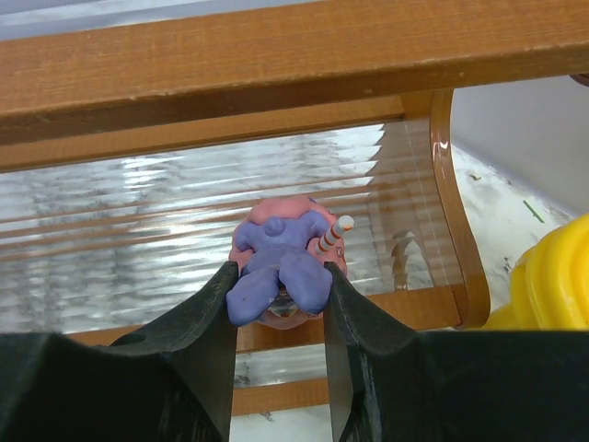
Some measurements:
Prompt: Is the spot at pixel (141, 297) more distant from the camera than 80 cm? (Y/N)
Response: N

